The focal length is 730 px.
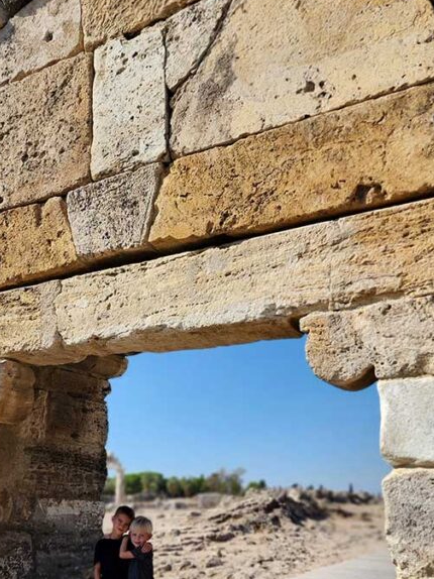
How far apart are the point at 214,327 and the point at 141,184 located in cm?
91

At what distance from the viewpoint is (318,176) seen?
3.35 m

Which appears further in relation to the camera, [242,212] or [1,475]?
[1,475]

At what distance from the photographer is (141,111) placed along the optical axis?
3963mm

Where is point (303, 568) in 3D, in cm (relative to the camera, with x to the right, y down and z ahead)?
(123, 397, 1021)

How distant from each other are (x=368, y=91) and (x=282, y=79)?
1.51 ft

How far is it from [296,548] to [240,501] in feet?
11.1

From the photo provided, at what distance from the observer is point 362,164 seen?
326 cm

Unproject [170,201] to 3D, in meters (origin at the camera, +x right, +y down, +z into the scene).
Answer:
(-0.24, -0.44, 3.69)

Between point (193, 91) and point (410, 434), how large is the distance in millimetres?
2067

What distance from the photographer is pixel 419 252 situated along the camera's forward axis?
302 centimetres

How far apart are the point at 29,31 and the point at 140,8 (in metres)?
0.82

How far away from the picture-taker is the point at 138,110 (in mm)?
3975

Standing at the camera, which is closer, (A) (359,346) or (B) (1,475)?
(A) (359,346)

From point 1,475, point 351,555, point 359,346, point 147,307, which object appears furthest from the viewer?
point 351,555

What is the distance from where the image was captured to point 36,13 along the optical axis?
15.0ft

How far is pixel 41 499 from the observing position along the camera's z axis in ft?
15.0

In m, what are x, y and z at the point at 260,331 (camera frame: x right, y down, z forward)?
(0.20, 0.20, 3.40)

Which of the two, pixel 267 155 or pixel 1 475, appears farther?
pixel 1 475

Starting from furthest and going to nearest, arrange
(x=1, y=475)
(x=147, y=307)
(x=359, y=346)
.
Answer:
(x=1, y=475) → (x=147, y=307) → (x=359, y=346)

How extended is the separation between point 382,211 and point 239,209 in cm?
68

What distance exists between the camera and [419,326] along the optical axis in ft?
9.56

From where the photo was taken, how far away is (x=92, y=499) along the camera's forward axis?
16.5 feet
